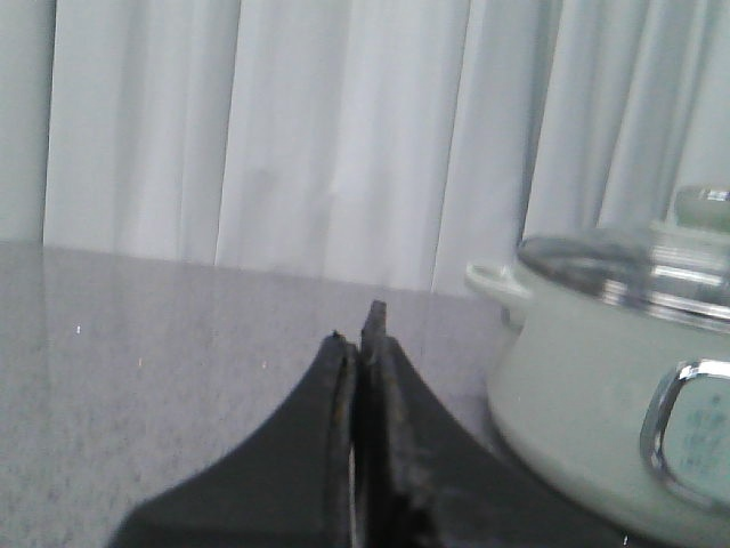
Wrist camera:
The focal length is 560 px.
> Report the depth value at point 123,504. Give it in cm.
30.4 centimeters
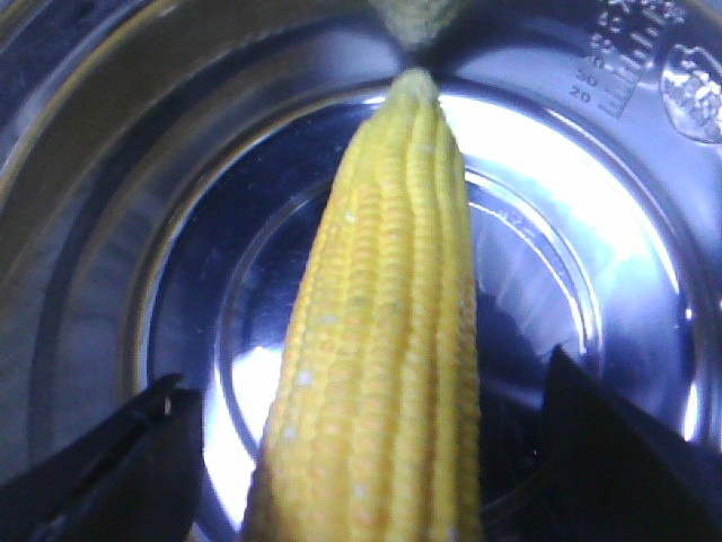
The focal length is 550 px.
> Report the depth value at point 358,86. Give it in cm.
18.1 centimeters
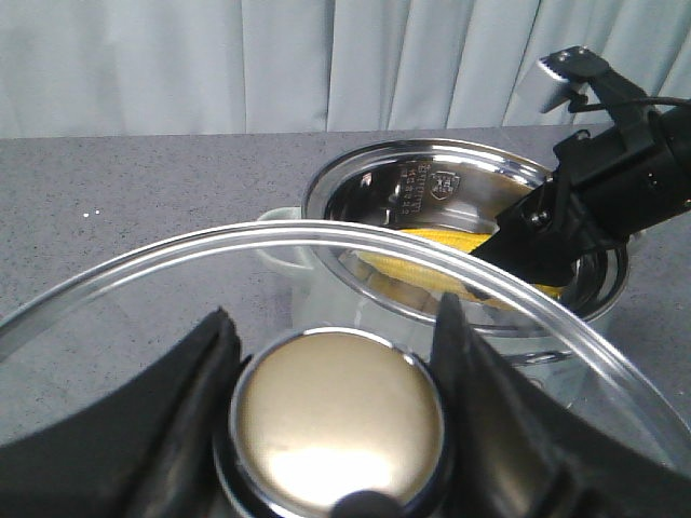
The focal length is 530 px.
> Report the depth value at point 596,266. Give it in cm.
37.3 centimeters
